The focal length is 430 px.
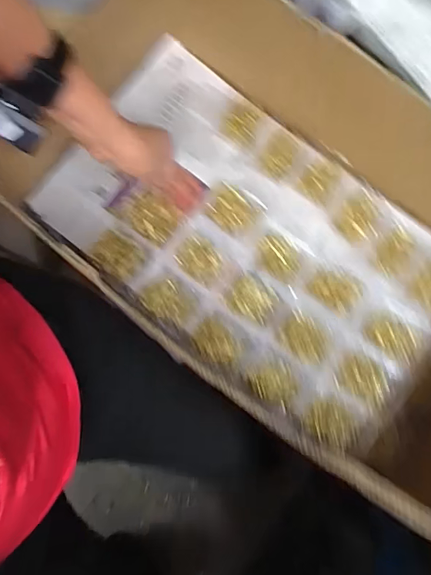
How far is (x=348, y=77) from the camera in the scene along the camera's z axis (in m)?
0.564

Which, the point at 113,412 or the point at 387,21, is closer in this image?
the point at 387,21

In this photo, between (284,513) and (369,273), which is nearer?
(369,273)

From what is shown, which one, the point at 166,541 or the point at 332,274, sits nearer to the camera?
the point at 332,274

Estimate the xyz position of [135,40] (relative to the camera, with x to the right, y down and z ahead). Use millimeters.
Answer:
(-110, -341, 576)

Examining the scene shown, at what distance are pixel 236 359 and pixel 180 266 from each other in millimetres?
136

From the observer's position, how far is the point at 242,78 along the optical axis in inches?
23.35

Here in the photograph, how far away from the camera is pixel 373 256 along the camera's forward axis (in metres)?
0.580

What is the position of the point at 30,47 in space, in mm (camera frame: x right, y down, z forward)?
(-147, -191, 327)

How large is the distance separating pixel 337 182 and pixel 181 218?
0.219 meters

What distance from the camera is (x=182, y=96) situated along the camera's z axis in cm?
58.5

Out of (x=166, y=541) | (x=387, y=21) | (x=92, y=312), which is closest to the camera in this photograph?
(x=387, y=21)

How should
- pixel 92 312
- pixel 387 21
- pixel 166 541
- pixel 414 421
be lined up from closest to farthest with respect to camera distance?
pixel 387 21
pixel 414 421
pixel 92 312
pixel 166 541

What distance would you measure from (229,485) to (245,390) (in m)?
0.746

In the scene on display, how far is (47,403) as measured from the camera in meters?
0.440

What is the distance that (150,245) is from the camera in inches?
21.33

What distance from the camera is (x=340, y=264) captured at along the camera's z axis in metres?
0.584

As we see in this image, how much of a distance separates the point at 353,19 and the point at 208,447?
1.815 ft

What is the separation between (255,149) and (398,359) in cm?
33.3

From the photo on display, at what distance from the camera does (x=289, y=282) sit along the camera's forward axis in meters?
0.563

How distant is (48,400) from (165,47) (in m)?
0.478

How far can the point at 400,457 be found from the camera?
51.7cm

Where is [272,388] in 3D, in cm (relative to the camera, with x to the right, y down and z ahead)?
(6.8, 12.1, 53.3)
